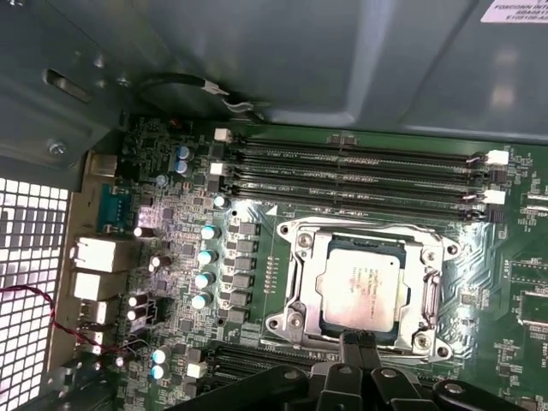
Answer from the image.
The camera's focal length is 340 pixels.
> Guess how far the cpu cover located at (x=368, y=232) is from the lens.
190 mm
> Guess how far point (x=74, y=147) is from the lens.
159 mm
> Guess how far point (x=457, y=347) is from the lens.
181 mm
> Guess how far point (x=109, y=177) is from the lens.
208 mm
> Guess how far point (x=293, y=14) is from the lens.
106 mm
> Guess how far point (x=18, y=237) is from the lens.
155 mm
